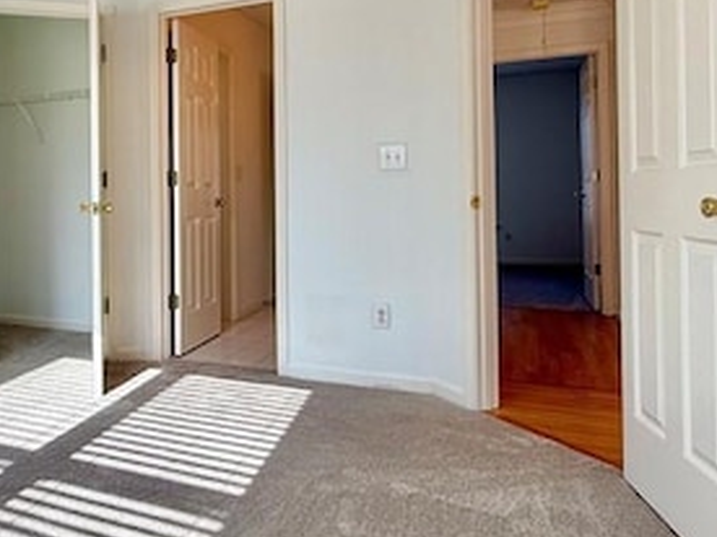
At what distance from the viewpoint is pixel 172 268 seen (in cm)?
384

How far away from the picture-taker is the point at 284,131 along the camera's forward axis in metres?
3.46

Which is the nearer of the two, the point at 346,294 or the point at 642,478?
the point at 642,478

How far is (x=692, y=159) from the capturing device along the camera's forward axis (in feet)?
6.48

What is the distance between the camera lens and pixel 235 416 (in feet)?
9.56

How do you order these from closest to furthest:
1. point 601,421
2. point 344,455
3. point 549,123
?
point 344,455, point 601,421, point 549,123

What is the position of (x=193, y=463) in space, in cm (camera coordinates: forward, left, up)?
(238, 60, -67)

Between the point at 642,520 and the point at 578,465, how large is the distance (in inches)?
15.9

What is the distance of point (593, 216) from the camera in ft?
19.7

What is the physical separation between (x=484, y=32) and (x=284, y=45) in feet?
3.15

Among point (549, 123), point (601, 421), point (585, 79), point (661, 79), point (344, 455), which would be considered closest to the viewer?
point (661, 79)

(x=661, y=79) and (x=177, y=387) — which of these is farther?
(x=177, y=387)

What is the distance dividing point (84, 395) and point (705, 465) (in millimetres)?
2342

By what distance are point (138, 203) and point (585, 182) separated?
12.9ft

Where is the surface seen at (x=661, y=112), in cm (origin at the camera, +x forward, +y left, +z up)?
(211, -79, 45)

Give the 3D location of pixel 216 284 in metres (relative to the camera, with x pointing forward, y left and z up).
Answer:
(4.57, 0.99, -0.10)

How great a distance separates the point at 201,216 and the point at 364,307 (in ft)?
4.42

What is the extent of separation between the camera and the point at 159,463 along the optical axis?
2.36m

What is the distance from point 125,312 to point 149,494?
187 centimetres

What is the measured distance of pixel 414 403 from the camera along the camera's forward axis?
10.7ft

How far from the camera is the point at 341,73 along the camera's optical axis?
132 inches

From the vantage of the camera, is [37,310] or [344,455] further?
[37,310]

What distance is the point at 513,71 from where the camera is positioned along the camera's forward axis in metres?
8.53
